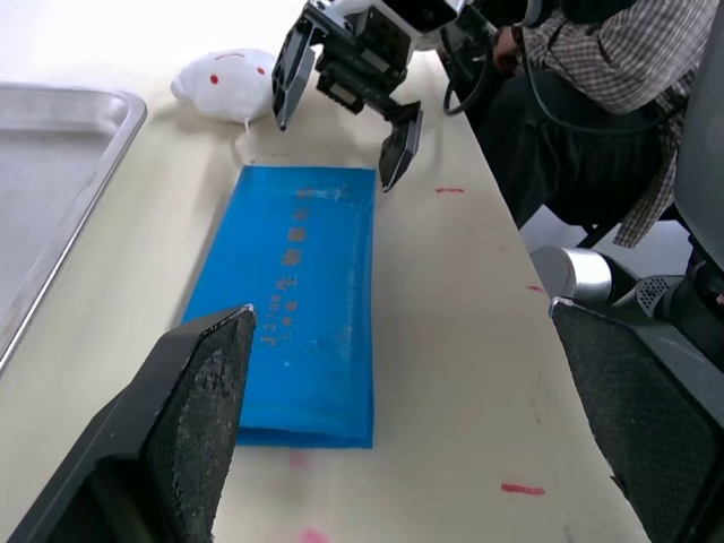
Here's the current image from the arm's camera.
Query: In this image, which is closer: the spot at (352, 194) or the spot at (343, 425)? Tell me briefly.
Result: The spot at (343, 425) sits closer.
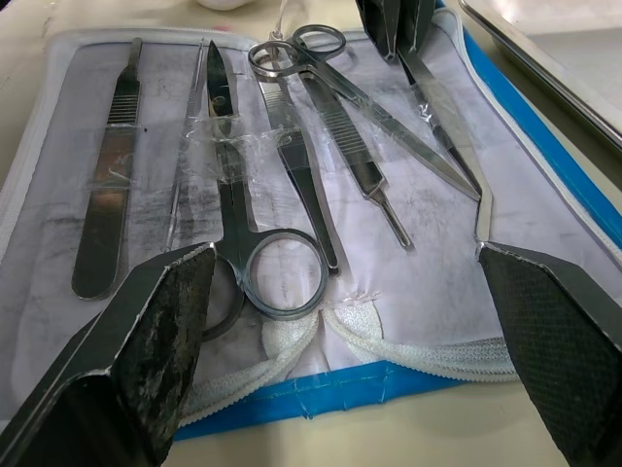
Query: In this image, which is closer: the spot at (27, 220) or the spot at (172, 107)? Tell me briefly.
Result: The spot at (27, 220) sits closer.
